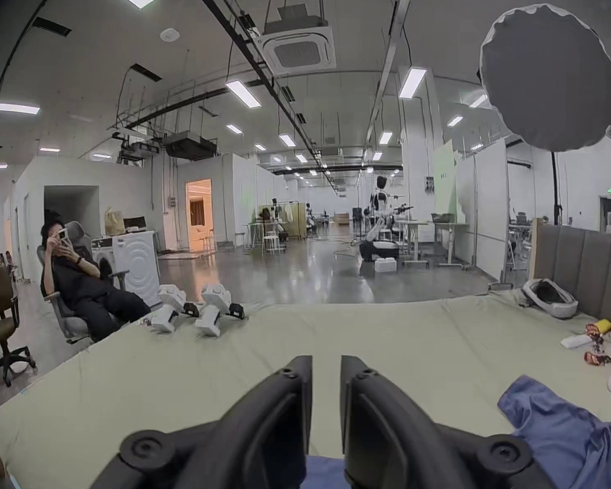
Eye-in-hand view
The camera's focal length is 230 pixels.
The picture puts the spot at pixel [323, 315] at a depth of 0.90 m.
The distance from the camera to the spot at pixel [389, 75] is 5.04 m.
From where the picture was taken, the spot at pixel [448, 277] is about 2.81 m away.
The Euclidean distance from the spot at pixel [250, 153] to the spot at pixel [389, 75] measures 5.07 m.
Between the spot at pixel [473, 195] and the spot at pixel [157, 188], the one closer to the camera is the spot at pixel [473, 195].
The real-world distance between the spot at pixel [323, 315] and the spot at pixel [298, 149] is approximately 7.47 m.
